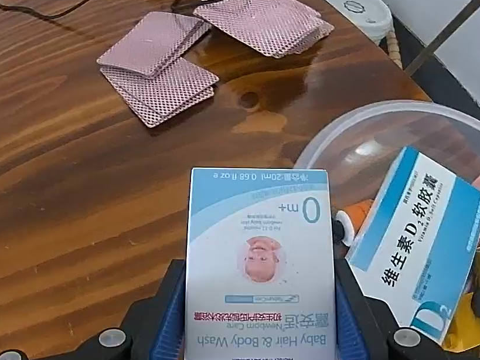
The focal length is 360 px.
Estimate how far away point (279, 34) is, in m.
0.269
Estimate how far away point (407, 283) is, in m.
0.160
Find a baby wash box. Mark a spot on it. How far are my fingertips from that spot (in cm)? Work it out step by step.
Where the fingertips would meet: pixel (254, 271), depth: about 13.1 cm
Baby wash box: pixel (259, 254), depth: about 10.5 cm
Forward = object depth - fingertip depth = 10.5 - 13.1 = -2.6 cm
Right of the fingertips: about 0.2 cm
Down from the fingertips: about -1.2 cm
Total distance = sqrt(forward^2 + right^2 + down^2) = sqrt((-2.6)^2 + 0.2^2 + (-1.2)^2) = 2.9 cm
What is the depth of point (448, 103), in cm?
117.6
